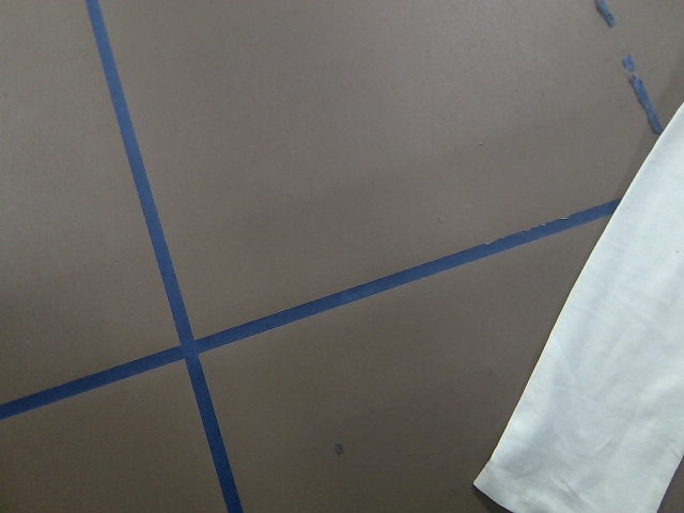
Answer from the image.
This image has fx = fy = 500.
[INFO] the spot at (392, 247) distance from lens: 373 mm
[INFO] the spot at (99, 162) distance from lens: 374 mm
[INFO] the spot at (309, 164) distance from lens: 381 mm
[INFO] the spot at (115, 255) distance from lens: 363 mm
